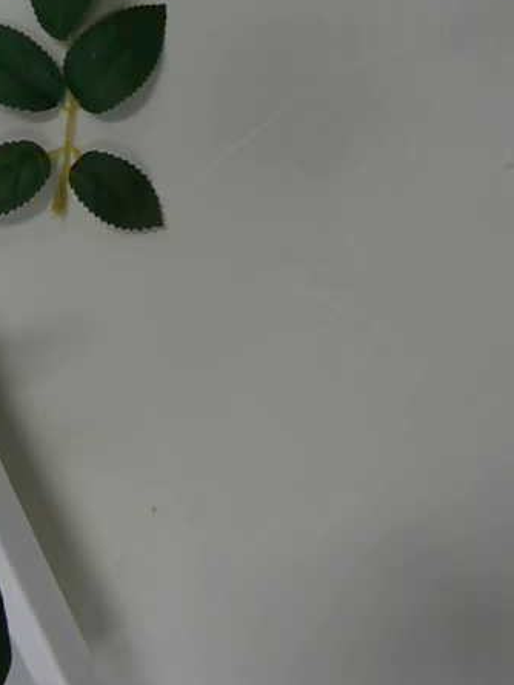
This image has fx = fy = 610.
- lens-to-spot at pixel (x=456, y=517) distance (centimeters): 28.4
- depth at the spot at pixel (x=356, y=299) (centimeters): 27.5
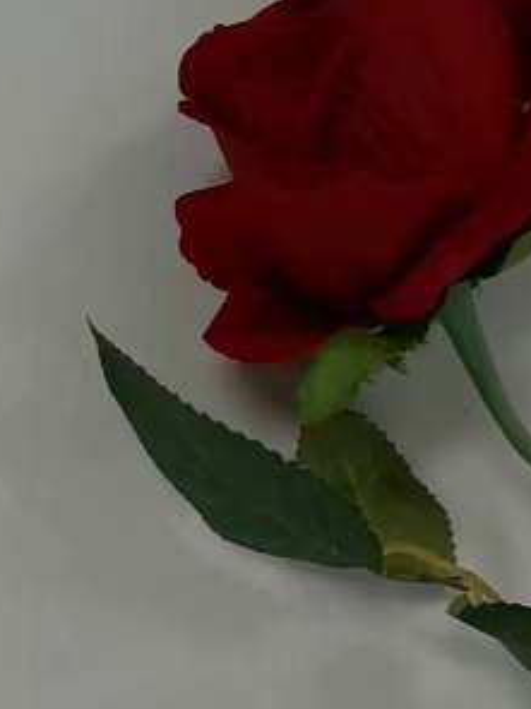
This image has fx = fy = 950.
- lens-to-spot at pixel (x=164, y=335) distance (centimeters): 21.6
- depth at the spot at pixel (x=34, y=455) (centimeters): 20.7
